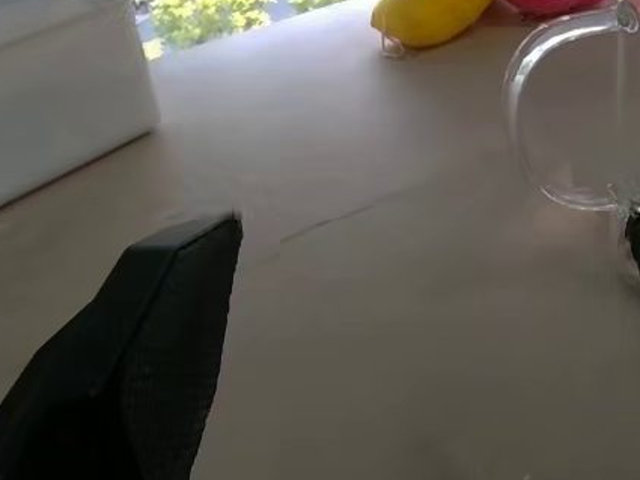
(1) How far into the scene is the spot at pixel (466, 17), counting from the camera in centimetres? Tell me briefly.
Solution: About 43.5 centimeters from the camera.
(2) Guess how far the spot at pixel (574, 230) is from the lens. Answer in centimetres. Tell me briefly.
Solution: Close to 19.7 centimeters.
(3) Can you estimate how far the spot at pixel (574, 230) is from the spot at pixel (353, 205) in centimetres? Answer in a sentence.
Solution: My estimate is 9.4 centimeters.
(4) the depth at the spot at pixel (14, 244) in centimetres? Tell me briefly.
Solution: 29.7 centimeters or so.
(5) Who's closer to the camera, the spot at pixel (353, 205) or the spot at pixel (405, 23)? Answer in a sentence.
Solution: Pretty sure it's the spot at pixel (353, 205).
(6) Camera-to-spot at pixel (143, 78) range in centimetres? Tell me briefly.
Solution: 36.0 centimeters.
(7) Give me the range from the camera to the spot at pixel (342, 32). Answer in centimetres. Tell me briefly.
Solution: 50.7 centimeters from the camera.
